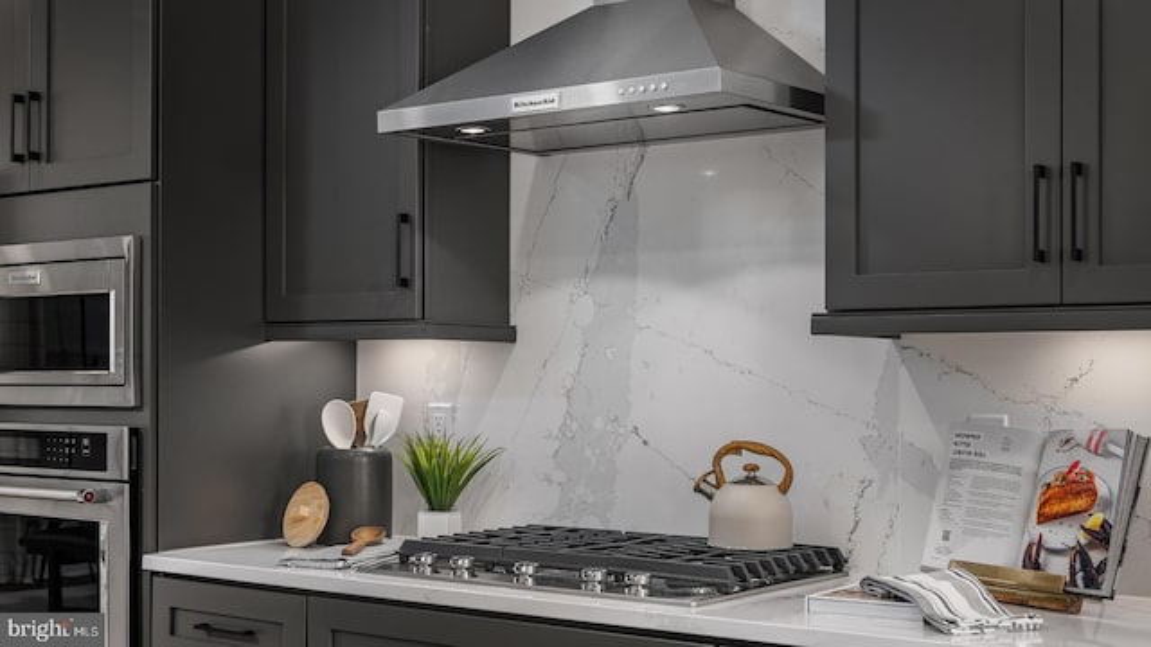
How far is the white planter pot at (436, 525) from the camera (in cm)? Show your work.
Edge pixels: (416, 524), (462, 524)
Physical span across the line of sight ~ 10.9 cm
Apparent span = 462 - 416 = 46 px
Focal length ~ 1500 px
Distance from the camera = focal length * physical span / apparent span = 1500 * 10.9 / 46 = 355.4 cm
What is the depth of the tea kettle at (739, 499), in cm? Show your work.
Edge pixels: (743, 440), (743, 549)
Physical span across the line of sight ~ 21.7 cm
Apparent span = 549 - 440 = 109 px
Distance from the camera = focal length * physical span / apparent span = 1500 * 21.7 / 109 = 298.6 cm
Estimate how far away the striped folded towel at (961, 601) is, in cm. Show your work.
Edge pixels: (860, 581), (1042, 624)
Physical span across the line of sight ~ 29.6 cm
Apparent span = sqrt((1042 - 860)**2 + (624 - 581)**2) = 187 px
Distance from the camera = focal length * physical span / apparent span = 1500 * 29.6 / 187 = 237.4 cm
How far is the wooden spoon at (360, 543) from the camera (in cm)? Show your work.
Edge pixels: (341, 552), (384, 531)
Physical span across the line of sight ~ 10.9 cm
Apparent span = sqrt((384 - 341)**2 + (552 - 531)**2) = 48 px
Distance from the camera = focal length * physical span / apparent span = 1500 * 10.9 / 48 = 340.6 cm
